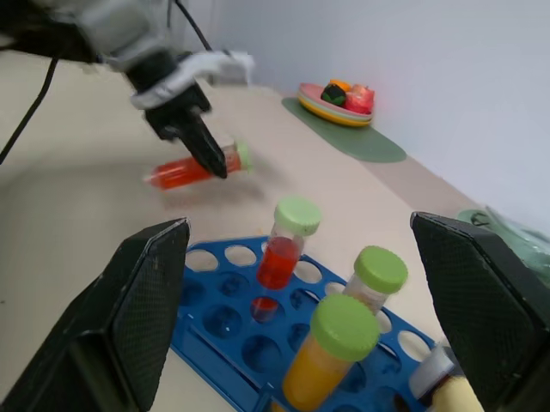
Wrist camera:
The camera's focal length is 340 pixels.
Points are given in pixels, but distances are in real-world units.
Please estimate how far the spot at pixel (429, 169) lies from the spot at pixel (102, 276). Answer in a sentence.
My estimate is 76.2 centimetres.
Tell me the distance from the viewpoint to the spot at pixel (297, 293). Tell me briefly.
About 28.4 centimetres from the camera.
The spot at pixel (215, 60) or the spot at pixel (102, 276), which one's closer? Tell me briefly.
Should be the spot at pixel (102, 276).
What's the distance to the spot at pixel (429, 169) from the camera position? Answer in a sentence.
I'd estimate 72.6 centimetres.
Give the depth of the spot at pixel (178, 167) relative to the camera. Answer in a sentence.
It's about 35.6 centimetres away.
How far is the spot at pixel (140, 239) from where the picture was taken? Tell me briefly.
Approximately 7.6 centimetres.
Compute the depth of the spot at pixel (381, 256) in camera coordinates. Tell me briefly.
Depth: 23.0 centimetres.
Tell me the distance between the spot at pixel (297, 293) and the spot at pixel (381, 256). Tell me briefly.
8.6 centimetres or so.
